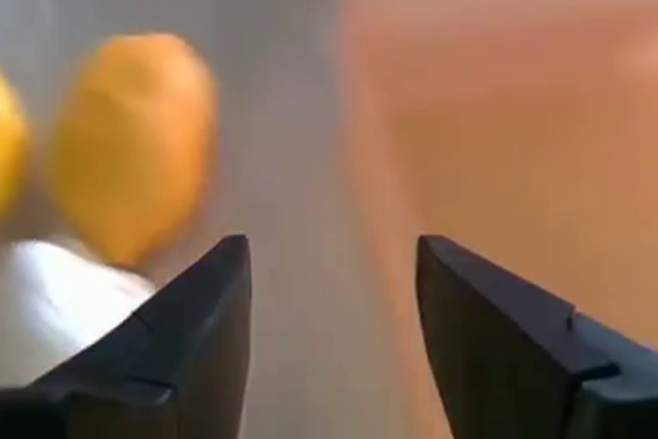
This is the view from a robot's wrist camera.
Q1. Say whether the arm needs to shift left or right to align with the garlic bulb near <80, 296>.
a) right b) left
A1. b

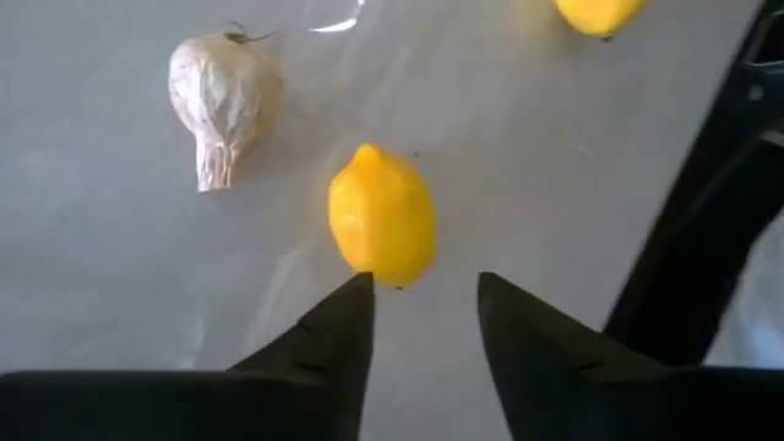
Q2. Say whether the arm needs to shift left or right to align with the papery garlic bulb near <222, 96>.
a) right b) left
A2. b

